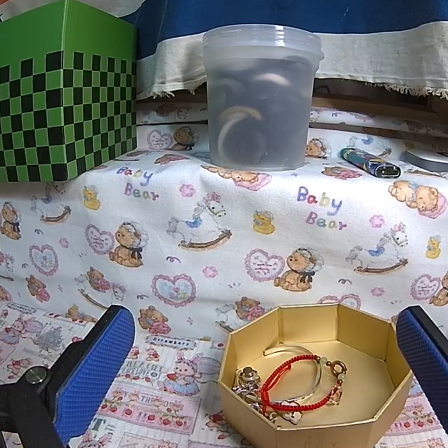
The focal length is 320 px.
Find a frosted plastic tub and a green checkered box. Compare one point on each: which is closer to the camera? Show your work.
Frosted plastic tub: pixel (261, 70), depth ≈ 19.7 cm
Green checkered box: pixel (39, 93), depth ≈ 16.3 cm
Depths: 16.3 < 19.7
Closer to the camera: green checkered box
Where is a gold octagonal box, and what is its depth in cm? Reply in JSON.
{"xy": [341, 432], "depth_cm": 12.7}
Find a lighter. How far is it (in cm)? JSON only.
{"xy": [370, 163], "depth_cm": 23.1}
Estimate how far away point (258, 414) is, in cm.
13.9
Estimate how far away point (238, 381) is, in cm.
19.7
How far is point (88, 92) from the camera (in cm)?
19.6
